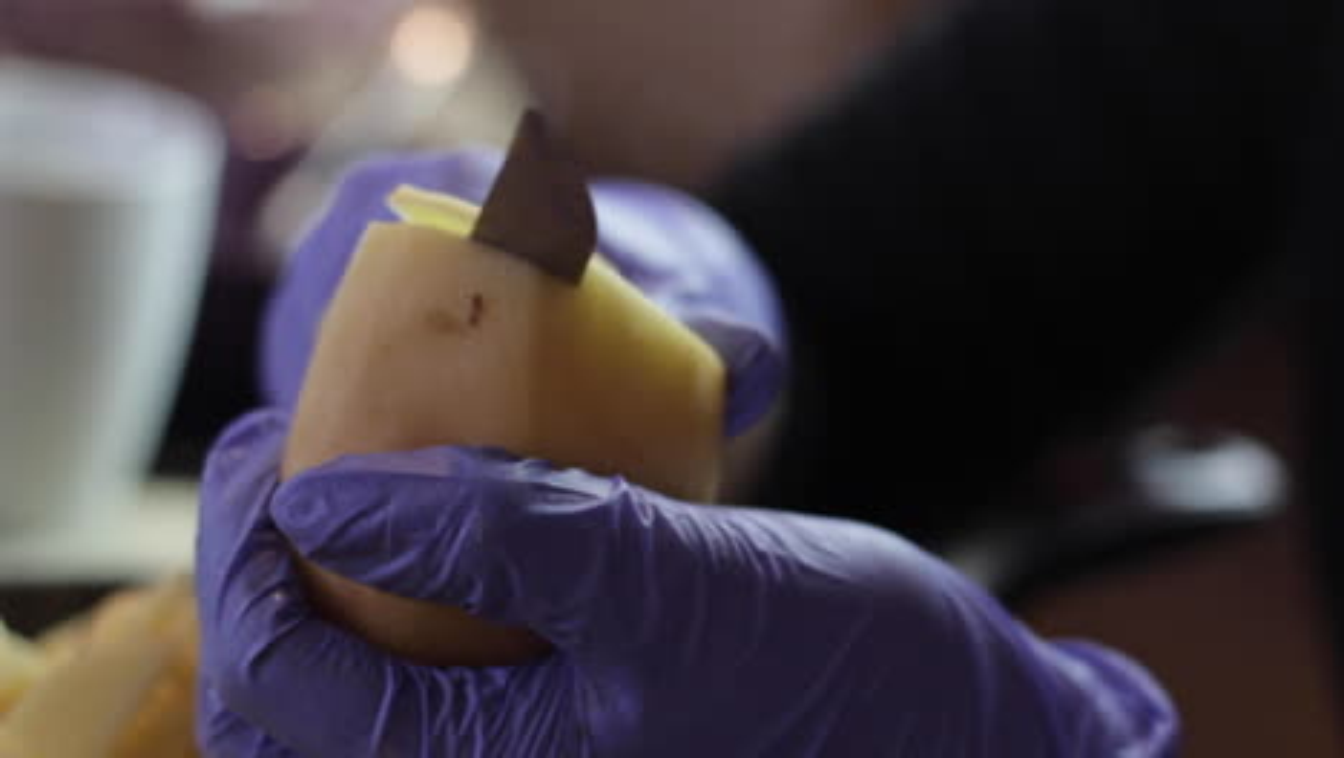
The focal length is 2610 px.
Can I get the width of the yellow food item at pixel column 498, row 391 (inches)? From the image, the width of the yellow food item at pixel column 498, row 391 is estimated at 2.7 in.
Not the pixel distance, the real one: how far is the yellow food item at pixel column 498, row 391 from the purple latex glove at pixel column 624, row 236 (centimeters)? The real-world distance between the yellow food item at pixel column 498, row 391 and the purple latex glove at pixel column 624, row 236 is approximately 10.0 cm.
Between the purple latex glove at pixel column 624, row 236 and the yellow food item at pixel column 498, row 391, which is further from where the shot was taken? As for the yellow food item at pixel column 498, row 391 and the purple latex glove at pixel column 624, row 236, the farther away is the purple latex glove.
